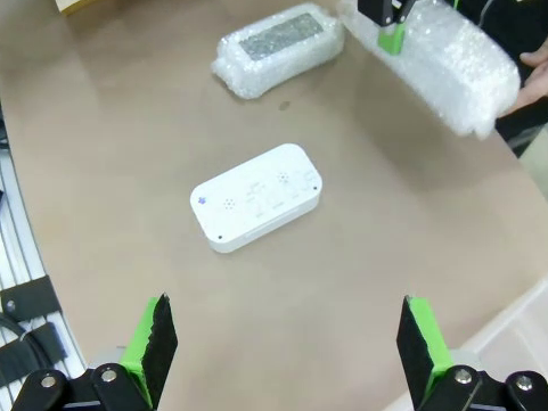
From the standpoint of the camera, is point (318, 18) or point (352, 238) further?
point (318, 18)

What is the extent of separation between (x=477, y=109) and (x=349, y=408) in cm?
32.0

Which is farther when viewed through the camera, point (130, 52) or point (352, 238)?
point (130, 52)

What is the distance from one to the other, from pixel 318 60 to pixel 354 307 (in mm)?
317

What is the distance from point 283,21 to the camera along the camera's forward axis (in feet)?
1.67

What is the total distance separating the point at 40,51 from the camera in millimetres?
556

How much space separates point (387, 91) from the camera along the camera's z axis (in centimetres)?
53.3

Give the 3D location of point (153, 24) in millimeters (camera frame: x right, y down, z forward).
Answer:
(-183, -274, 569)

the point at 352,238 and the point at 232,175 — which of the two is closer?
the point at 232,175

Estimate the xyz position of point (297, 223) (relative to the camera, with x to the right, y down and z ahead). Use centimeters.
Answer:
(2.7, 2.1, 47.0)

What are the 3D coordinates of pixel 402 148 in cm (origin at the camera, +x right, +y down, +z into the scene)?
(16.3, -7.1, 50.4)

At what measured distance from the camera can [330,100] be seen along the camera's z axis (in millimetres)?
526

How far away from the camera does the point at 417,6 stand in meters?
0.32

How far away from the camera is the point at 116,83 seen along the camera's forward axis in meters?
0.53

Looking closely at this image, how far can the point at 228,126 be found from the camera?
0.51m

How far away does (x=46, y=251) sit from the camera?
452 millimetres

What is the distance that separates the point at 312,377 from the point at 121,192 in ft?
1.01

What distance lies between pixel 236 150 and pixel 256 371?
25.8 centimetres

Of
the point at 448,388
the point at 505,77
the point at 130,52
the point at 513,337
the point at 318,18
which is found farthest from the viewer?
the point at 130,52

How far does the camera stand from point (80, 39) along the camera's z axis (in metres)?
0.56

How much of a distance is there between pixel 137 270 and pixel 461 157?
0.43m

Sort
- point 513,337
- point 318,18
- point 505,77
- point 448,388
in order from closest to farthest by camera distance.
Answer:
point 448,388, point 505,77, point 513,337, point 318,18

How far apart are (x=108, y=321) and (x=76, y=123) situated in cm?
26.9
